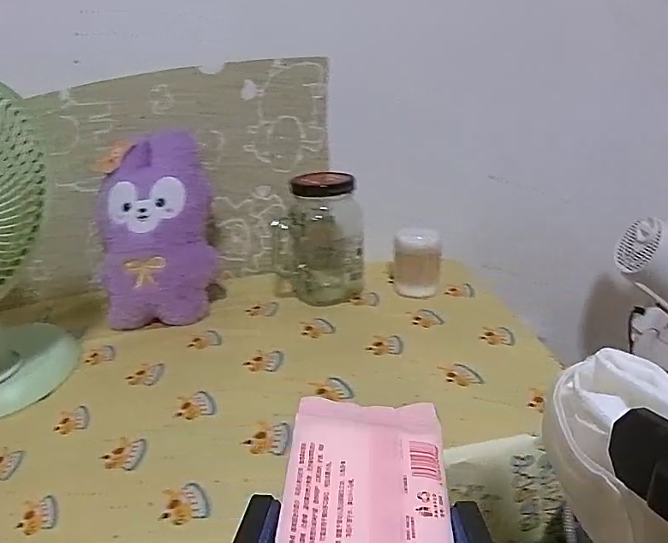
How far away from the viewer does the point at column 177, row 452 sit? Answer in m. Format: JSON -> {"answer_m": 0.374}
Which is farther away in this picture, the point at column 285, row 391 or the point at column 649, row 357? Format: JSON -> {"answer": "point at column 649, row 357"}
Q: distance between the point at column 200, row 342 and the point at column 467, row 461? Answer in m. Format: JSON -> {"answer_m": 0.368}
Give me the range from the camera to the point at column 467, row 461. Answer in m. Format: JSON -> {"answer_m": 0.222}
